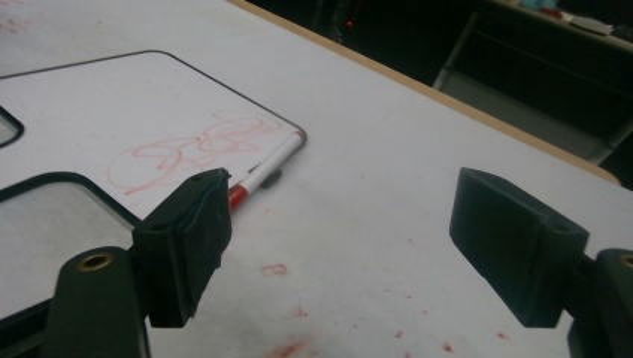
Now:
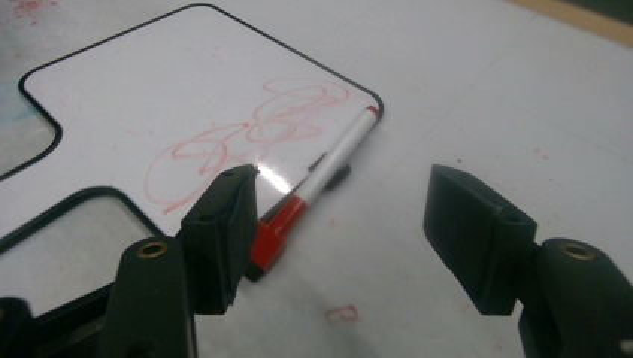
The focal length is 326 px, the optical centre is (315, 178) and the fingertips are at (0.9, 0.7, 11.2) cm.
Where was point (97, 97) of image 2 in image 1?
[61, 107]
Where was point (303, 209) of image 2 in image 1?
[244, 197]
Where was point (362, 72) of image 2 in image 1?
[291, 113]
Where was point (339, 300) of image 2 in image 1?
[272, 260]
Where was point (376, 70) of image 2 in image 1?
[302, 113]
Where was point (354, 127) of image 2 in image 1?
[284, 146]
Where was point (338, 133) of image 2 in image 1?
[271, 150]
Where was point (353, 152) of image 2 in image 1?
[282, 163]
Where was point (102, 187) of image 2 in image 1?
[66, 172]
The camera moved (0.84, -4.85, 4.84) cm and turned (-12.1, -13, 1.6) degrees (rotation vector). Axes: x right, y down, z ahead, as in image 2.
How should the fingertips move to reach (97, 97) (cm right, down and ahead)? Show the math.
Match in image 1: (61, 107)
Lens distortion: small
Without the rotation = (61, 107) rotated by (12.1, 13, -1.6) degrees = (150, 51)
Disparity in x = 150 - 97 = 53 px
Pixels from centre = 150 - 315 = -165 px
Depth = (focal length × move right - pixels from centre × move ahead) / disparity = (326 × 0.84 - (-165) × 4.84) / 53 = (273.84 - (-798.6)) / 53 = 1072.44 / 53 = 20.2 cm
Right of the camera ≈ -13.7 cm
Down from the camera ≈ -5.1 cm
Offset = (right, down, depth) - fingertips = (-13.7, -5.1, 20.2) - (0.9, 0.7, 11.2) = (-14.6, -5.8, 9.0) cm
Between the fingers? no
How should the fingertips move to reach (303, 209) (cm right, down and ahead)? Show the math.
Match in image 1: (244, 197)
Lens distortion: small
Without the rotation = (244, 197) rotated by (12.1, 13, -1.6) degrees = (319, 129)
Disparity in y = 129 - 209 = -80 px
Pixels from centre = 129 - 178 = -49 px
Depth = (focal length × move down - pixels from centre × move ahead) / disparity = (326 × (-4.85) - (-49) × 4.84) / (-80) = (-1581.1 - (-237.16)) / (-80) = -1343.94 / (-80) = 16.8 cm
Right of the camera = (x - centre x) × depth / focal length = (303 - 315) × 16.8 / 326 = -0.6 cm
Down from the camera = (y - centre y) × depth / focal length = (209 - 178) × 16.8 / 326 = 1.6 cm
Offset = (right, down, depth) - fingertips = (-0.6, 1.6, 16.8) - (0.9, 0.7, 11.2) = (-1.5, 0.9, 5.6) cm
Between the fingers? no
